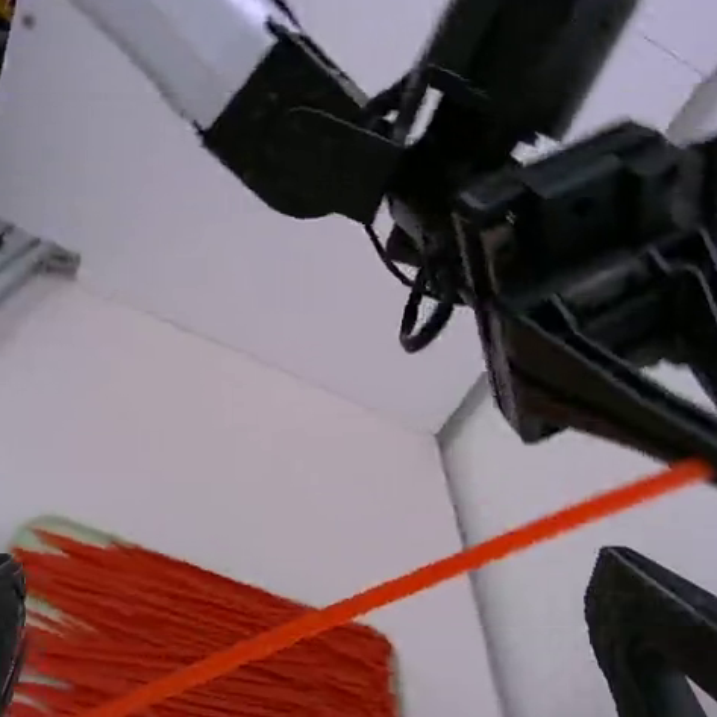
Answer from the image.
Relative to my fingers, the thin strip is on my right.
Relative to the camera, the thin strip sits at a depth of 6 in.
